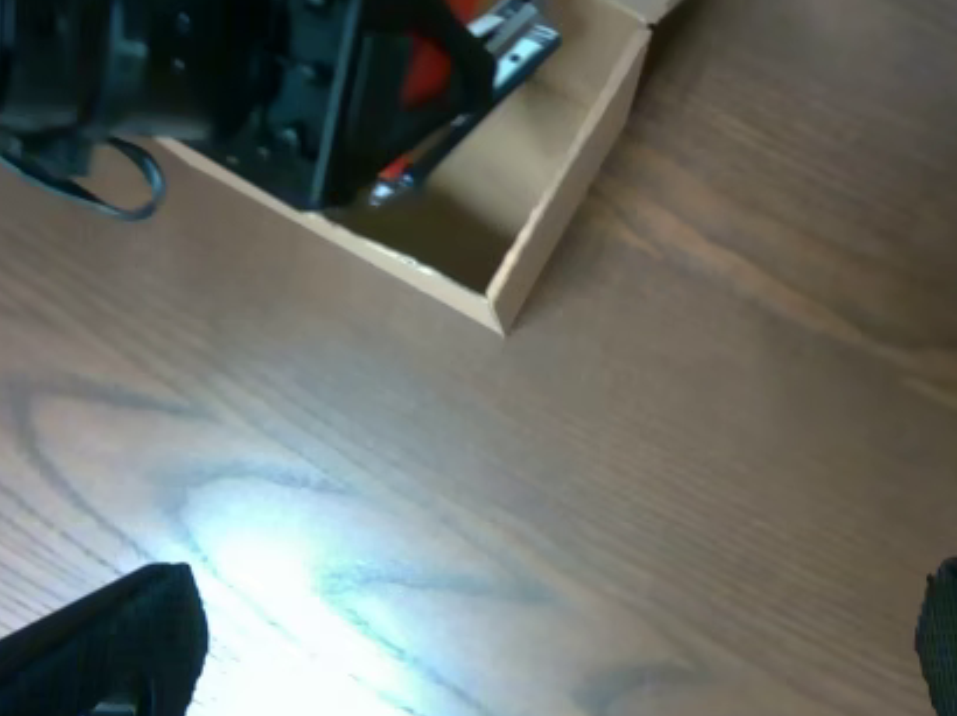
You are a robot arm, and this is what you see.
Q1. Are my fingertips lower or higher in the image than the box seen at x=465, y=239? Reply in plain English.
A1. The fingertips are lower in the image.

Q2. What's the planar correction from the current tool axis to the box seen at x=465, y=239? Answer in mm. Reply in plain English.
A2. Shift 49 millimeters left and 45 millimeters down.

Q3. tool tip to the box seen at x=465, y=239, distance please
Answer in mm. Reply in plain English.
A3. Approximately 319 millimeters.

